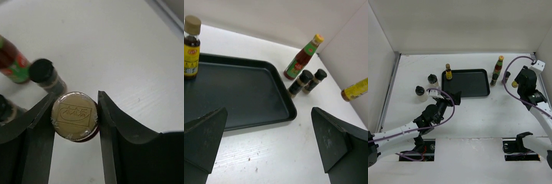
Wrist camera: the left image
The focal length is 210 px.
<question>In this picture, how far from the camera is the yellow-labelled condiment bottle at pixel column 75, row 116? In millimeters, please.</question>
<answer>112 millimeters</answer>
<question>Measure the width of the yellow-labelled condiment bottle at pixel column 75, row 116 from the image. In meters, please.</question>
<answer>0.026 meters</answer>
